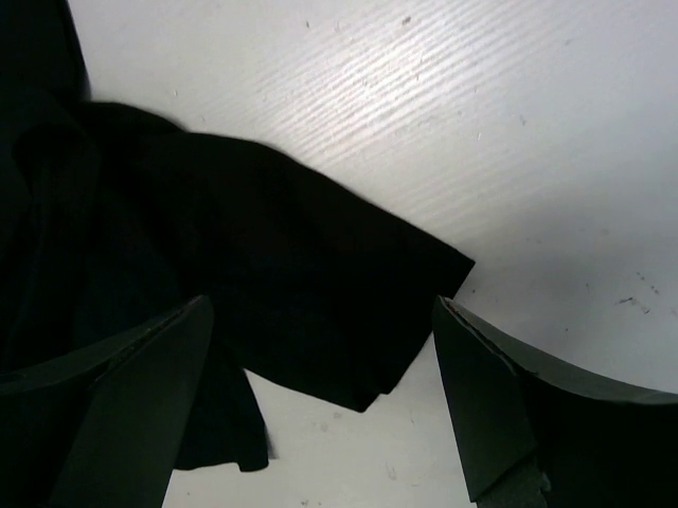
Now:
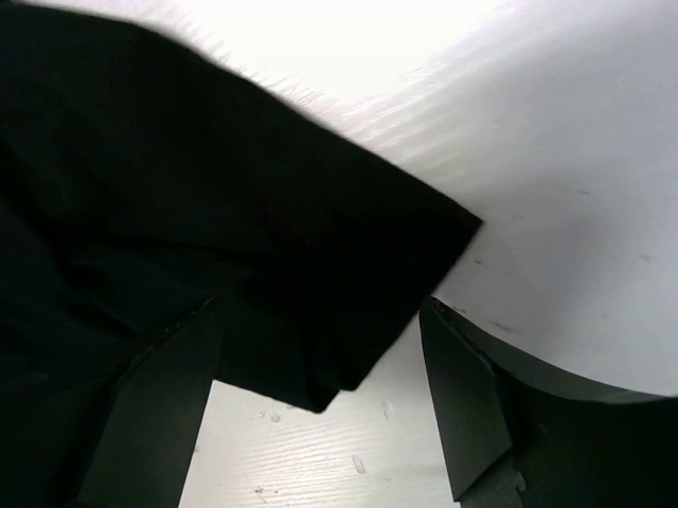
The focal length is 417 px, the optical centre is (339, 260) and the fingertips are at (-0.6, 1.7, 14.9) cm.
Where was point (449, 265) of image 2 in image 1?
[454, 291]
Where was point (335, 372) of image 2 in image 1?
[374, 377]
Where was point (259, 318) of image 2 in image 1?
[319, 337]
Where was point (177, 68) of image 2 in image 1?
[278, 167]
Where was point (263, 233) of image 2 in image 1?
[326, 273]
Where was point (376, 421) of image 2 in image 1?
[405, 429]
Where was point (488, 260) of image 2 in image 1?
[481, 290]
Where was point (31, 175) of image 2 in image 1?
[176, 234]
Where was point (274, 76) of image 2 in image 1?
[341, 173]
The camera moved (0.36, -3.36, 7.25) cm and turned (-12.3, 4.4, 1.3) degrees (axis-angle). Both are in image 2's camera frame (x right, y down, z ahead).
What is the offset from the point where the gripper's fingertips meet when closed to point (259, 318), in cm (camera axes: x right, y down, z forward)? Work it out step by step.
Match in image 1: (319, 337)
Lens distortion: small
Corrected for the turn = (319, 337) rotated by (12.3, -4.4, -1.3) degrees = (288, 248)
Shift in y = 248 − 318 = -70 px
Pixels from centre = 248 − 260 = -12 px
Depth = (focal length × move down − pixels from centre × move ahead) / shift = (417 × (-3.36) − (-12) × 7.25) / (-70) = (-1401.12 − (-87)) / (-70) = -1314.12 / (-70) = 18.8 cm
Right of the camera = (x − centre x) × depth / focal length = (259 − 339) × 18.8 / 417 = -3.6 cm
Down from the camera = (y − centre y) × depth / focal length = (318 − 260) × 18.8 / 417 = 2.6 cm
From the fingertips = (right, down, depth) − fingertips = (-3.6, 2.6, 18.8) − (-0.6, 1.7, 14.9) = (-3.0, 0.9, 3.9) cm
Between the fingers? no
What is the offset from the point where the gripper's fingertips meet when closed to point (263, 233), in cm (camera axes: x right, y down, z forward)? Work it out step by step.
Match in image 1: (326, 273)
Lens distortion: small
Corrected for the turn = (326, 273) rotated by (12.3, -4.4, -1.3) degrees = (292, 183)
Shift in y = 183 − 233 = -50 px
Pixels from centre = 183 − 260 = -77 px
Depth = (focal length × move down − pixels from centre × move ahead) / shift = (417 × (-3.36) − (-77) × 7.25) / (-50) = (-1401.12 − (-558.25)) / (-50) = -842.87 / (-50) = 16.9 cm
Right of the camera = (x − centre x) × depth / focal length = (263 − 339) × 16.9 / 417 = -3.1 cm
Down from the camera = (y − centre y) × depth / focal length = (233 − 260) × 16.9 / 417 = -1.1 cm
From the fingertips = (right, down, depth) − fingertips = (-3.1, -1.1, 16.9) − (-0.6, 1.7, 14.9) = (-2.5, -2.8, 2.0) cm
Between the fingers? no
